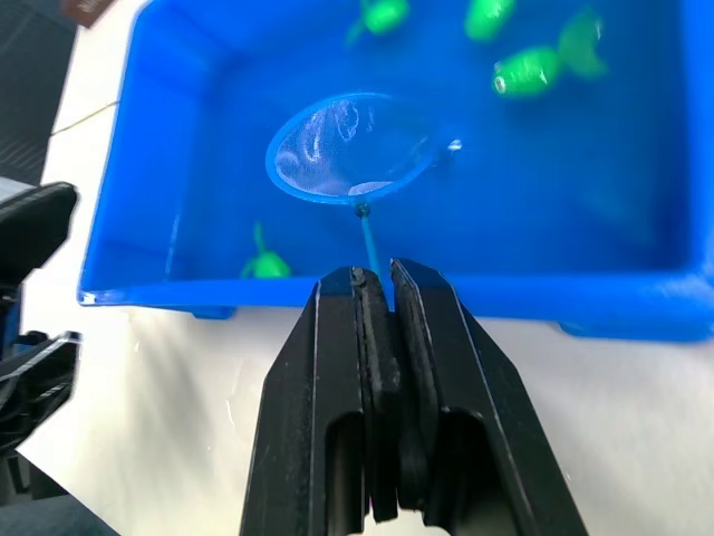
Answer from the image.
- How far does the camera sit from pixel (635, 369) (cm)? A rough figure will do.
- About 14 cm
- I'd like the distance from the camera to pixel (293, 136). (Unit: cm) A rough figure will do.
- About 20 cm
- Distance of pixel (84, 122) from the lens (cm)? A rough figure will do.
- About 52 cm
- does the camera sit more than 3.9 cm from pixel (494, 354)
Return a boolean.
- True
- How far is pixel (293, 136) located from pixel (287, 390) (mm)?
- About 158 mm
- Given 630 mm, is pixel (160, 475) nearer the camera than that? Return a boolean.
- True
